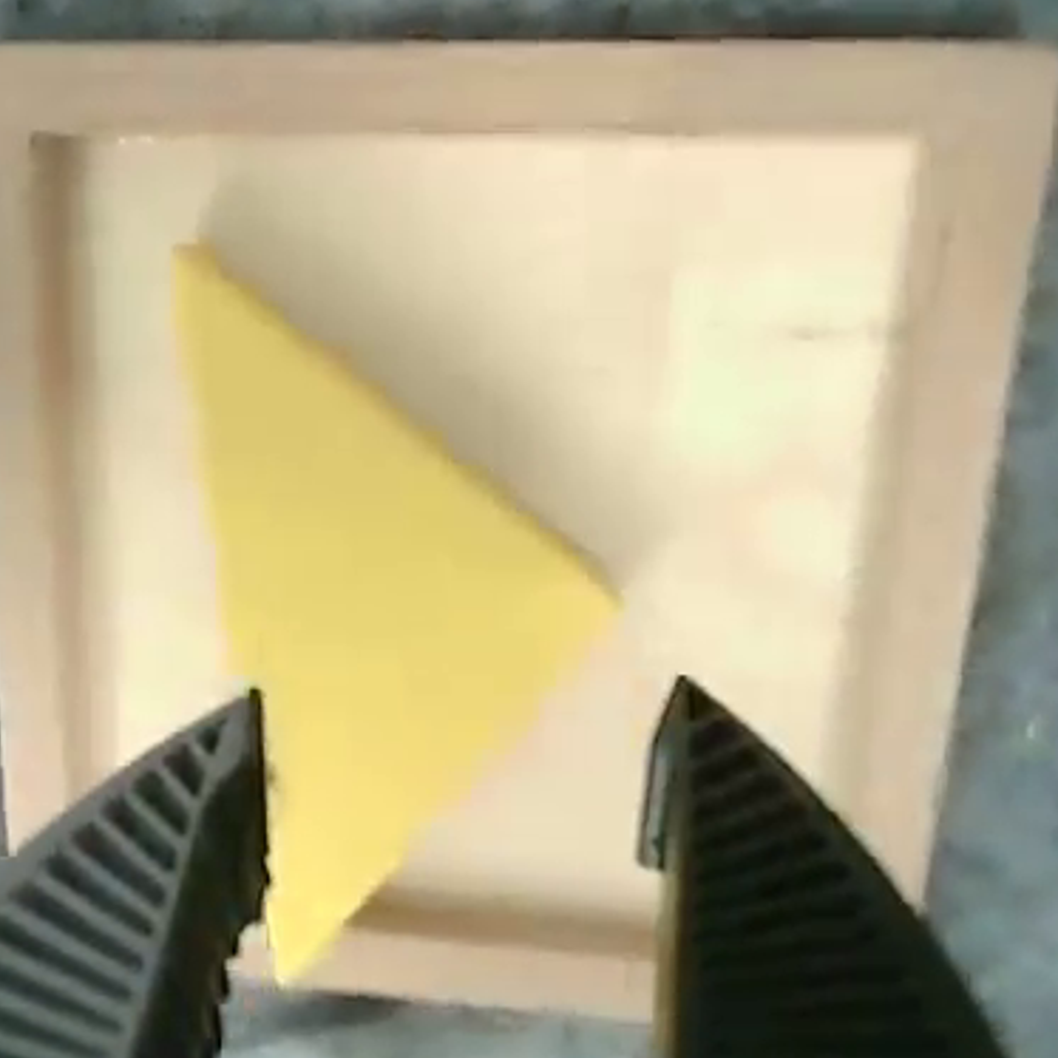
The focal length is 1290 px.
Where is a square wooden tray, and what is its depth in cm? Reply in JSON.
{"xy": [971, 415], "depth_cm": 13.9}
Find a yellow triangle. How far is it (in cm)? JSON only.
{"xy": [378, 588], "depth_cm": 15.4}
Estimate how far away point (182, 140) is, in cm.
14.3
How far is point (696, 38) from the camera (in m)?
0.14
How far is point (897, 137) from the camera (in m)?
0.13
